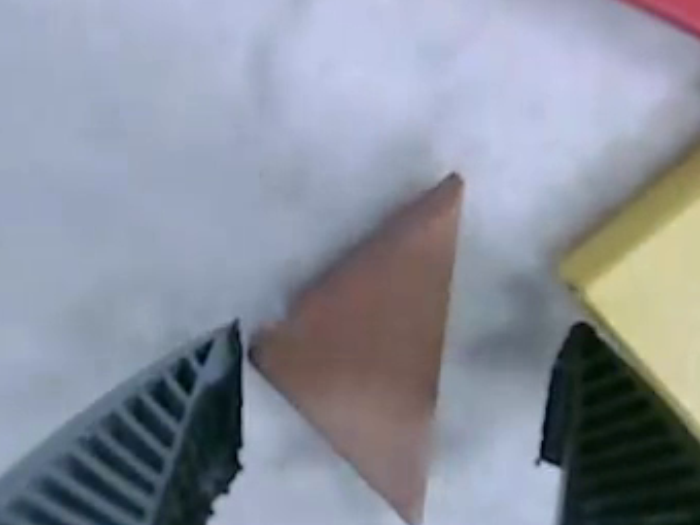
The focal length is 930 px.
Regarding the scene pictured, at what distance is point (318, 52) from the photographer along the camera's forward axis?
0.371ft

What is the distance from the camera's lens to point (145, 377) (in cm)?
11.0

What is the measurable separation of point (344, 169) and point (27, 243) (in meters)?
0.042

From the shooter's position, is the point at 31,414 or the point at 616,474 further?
the point at 31,414

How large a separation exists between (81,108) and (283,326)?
38 mm

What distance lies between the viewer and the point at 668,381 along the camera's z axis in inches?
4.81

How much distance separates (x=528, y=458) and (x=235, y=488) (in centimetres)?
4.1

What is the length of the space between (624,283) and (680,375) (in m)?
0.015

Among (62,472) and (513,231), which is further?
(513,231)

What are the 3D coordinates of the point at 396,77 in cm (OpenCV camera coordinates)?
(0.6, -2.3, 11.5)

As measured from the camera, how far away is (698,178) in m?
0.117

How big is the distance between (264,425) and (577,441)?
1.72 inches

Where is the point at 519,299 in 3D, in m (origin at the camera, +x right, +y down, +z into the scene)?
(0.023, 0.005, 0.127)

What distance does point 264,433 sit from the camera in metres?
0.129

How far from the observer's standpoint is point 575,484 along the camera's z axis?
0.100 metres

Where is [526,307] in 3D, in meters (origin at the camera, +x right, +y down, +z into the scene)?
(0.024, 0.006, 0.127)

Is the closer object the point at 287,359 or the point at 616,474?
the point at 616,474

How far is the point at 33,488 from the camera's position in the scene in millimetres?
93

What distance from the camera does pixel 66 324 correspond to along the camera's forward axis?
121 millimetres

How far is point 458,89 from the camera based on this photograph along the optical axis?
116mm

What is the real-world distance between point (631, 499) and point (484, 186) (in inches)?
1.67
